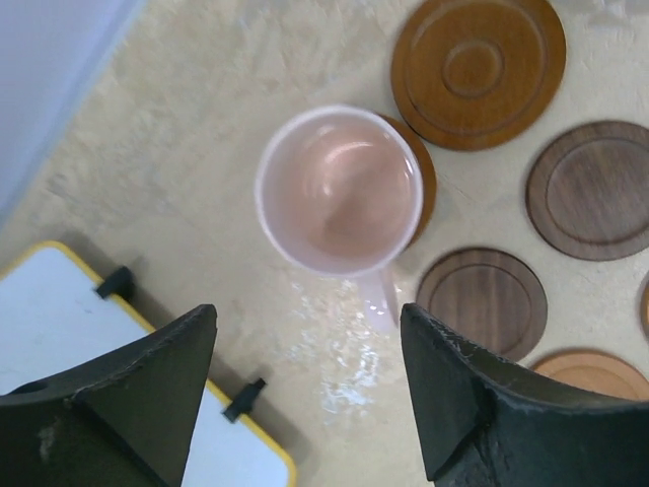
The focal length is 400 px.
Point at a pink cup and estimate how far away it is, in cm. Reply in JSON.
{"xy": [339, 187], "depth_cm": 29.2}
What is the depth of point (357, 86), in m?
0.287
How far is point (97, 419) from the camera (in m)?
0.071
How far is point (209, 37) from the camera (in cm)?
30.9
